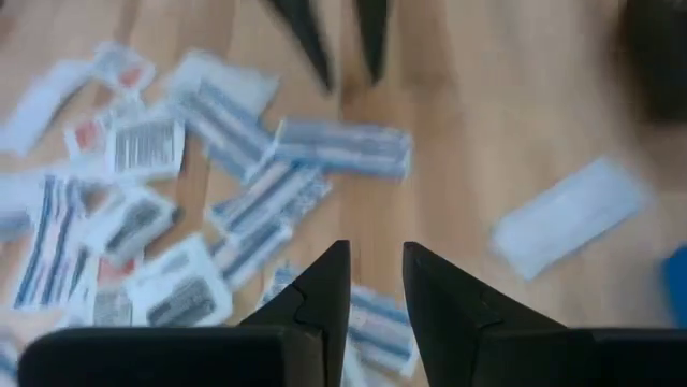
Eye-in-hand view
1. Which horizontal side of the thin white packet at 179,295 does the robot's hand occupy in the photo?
Right.
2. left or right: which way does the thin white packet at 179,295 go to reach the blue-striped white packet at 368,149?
Right.
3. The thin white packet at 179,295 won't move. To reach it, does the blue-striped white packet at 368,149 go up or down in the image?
Down.
